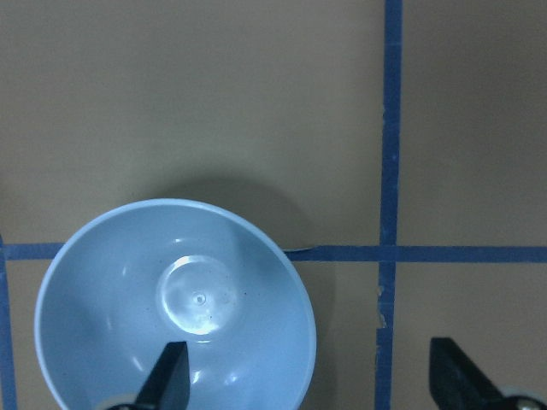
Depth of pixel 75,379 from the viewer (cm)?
19.5 centimeters
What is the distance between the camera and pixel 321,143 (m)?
0.219 meters
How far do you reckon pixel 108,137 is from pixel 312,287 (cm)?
14.5 centimeters
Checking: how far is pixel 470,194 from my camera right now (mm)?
220 millimeters
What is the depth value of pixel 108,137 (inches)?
8.8 inches
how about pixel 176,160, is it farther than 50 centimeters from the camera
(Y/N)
N
